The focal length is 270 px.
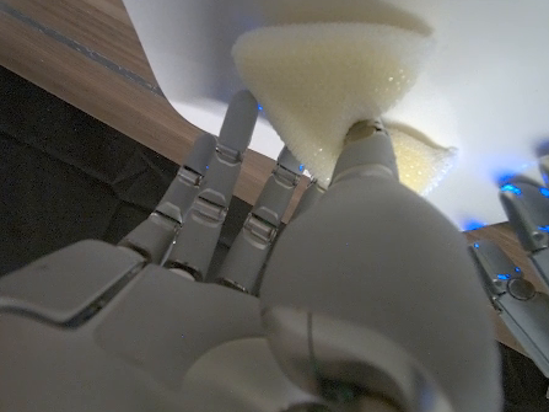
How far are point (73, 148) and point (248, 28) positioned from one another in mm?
570

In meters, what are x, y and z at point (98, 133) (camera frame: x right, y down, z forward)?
(-0.355, -0.135, 0.521)

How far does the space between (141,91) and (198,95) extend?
0.064 metres

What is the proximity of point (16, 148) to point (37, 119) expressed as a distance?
0.067m

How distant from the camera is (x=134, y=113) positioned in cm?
23.9

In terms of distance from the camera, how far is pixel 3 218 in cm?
47.6

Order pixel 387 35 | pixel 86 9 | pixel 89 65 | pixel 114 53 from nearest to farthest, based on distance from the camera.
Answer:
1. pixel 387 35
2. pixel 86 9
3. pixel 114 53
4. pixel 89 65

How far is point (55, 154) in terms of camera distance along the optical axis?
50.8 cm

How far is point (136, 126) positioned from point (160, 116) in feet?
0.213

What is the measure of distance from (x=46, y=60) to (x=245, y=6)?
22.7 cm

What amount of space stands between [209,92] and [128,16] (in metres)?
0.049

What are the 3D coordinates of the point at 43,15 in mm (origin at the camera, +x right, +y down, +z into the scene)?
(-144, -109, 160)

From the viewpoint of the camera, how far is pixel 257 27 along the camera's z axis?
10.2 centimetres

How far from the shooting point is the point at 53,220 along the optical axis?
0.482 meters

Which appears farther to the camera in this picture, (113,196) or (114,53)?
(113,196)

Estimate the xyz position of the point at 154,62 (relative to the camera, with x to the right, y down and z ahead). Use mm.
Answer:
(-69, -75, 151)

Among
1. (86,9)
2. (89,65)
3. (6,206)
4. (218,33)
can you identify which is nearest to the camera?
(218,33)

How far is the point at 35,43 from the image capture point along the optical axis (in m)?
0.199

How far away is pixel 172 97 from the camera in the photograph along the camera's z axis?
0.175 m

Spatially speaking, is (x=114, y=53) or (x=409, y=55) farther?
(x=114, y=53)

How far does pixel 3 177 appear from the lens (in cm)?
49.2

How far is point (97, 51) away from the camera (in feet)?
0.557
